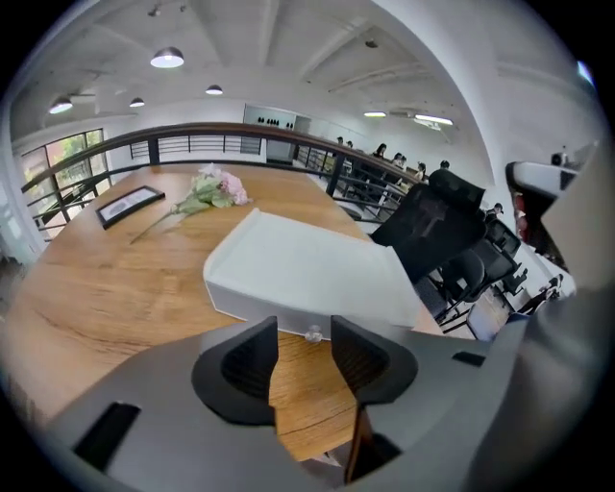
0.4 metres — is the point at [425, 330] closer than that to the camera? Reply YES or NO.

YES.

Which one is more distant from the lens: the point at [221, 147] or the point at [324, 204]?

I think the point at [221, 147].

I'd like the distance from the camera to the railing seen at [212, 128]. (in m)

It's roughly 0.605 metres from the lens.

Please report the distance between the lens and the point at [344, 264]. (in m)

0.178 metres from the camera.

Depth of the point at [333, 212] from the viewer (m)?

Approximately 0.490 metres.

What is the depth value of the point at [302, 358] (m)?

The camera is 0.145 metres from the point at [302, 358].

